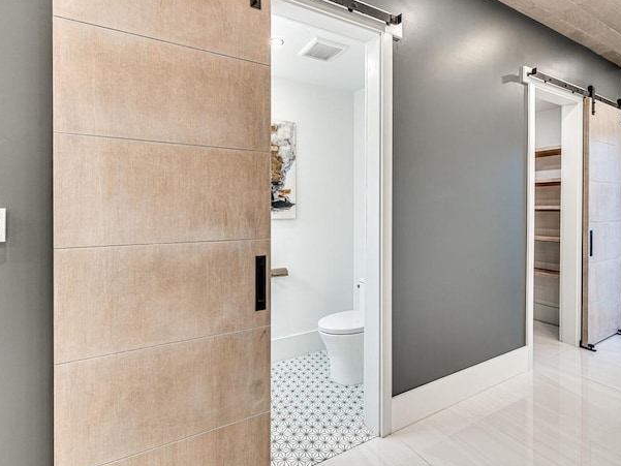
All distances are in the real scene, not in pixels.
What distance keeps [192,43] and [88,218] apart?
729mm

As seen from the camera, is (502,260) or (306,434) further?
(502,260)

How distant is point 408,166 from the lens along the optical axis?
2.11m

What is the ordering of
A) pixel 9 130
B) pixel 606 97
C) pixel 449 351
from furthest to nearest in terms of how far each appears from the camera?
pixel 606 97, pixel 449 351, pixel 9 130

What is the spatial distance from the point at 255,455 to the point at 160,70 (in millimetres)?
1533

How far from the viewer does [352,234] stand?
143 inches

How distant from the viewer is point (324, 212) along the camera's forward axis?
136 inches

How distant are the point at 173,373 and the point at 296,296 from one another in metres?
2.05

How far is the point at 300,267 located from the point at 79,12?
2528 mm

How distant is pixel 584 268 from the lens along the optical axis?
3.27 m

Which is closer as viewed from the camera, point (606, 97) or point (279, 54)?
point (279, 54)

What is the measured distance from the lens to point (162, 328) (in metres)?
1.31

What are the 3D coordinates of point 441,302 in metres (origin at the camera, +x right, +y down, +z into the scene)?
(0.84, 0.44, 2.31)

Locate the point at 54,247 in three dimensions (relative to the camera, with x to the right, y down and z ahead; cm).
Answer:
(-81, 5, 114)

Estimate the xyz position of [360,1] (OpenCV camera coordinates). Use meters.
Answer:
(0.26, -1.21, 1.86)

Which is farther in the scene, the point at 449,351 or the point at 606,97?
the point at 606,97

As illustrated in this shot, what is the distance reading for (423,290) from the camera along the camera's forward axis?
2216 millimetres

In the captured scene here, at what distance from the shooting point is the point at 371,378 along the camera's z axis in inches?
82.4

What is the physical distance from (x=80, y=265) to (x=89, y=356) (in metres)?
0.30

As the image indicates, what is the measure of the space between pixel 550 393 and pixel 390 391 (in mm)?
1310

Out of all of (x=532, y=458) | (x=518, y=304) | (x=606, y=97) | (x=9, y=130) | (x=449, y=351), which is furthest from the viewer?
(x=606, y=97)

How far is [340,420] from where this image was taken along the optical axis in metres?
2.23

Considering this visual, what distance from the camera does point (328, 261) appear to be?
3.51 m
